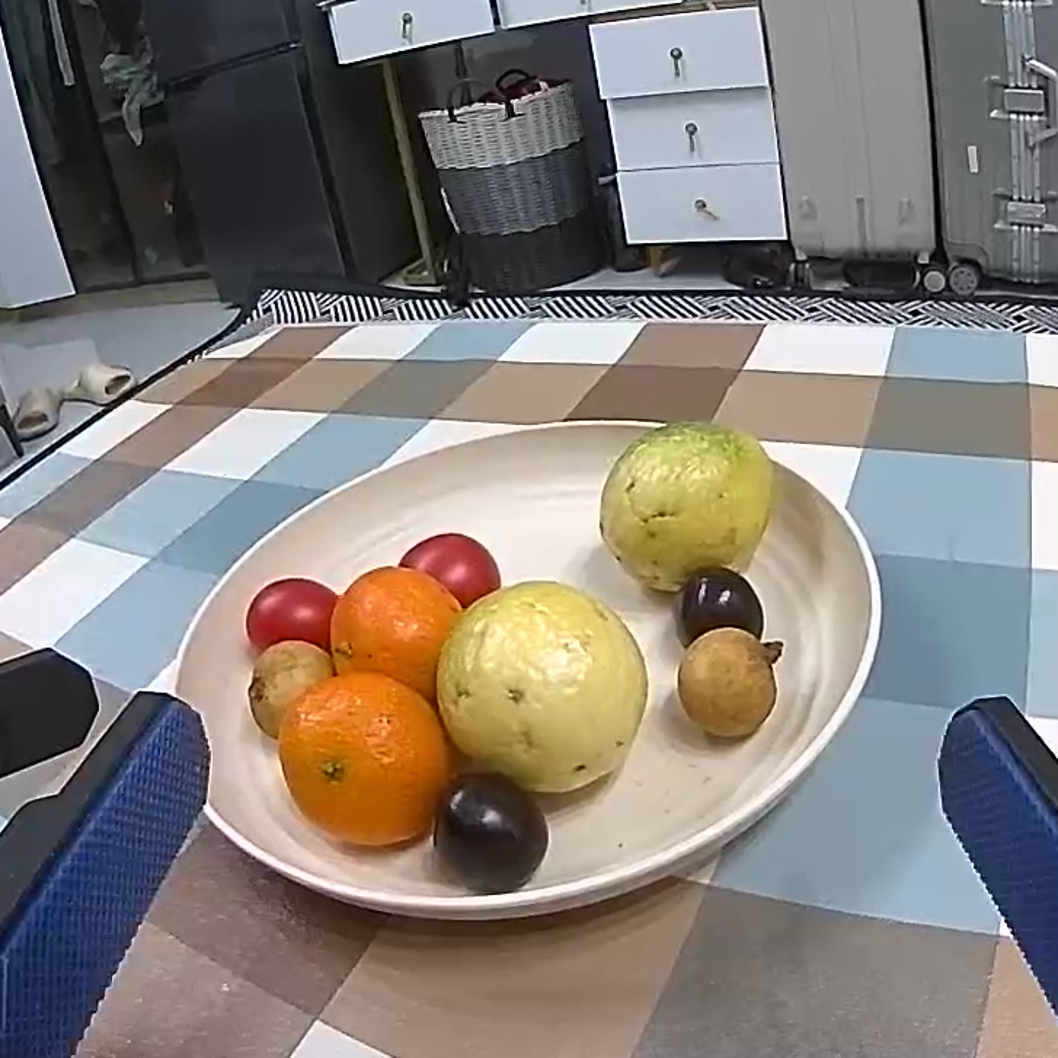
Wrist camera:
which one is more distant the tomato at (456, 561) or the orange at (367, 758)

The tomato.

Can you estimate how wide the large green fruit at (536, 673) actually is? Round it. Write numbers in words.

Five centimetres.

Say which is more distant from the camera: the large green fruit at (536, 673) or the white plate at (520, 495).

The white plate.

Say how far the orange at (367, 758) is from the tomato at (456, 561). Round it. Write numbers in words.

Eight centimetres.

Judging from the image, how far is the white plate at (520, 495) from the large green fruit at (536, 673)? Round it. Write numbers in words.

Sixteen centimetres.

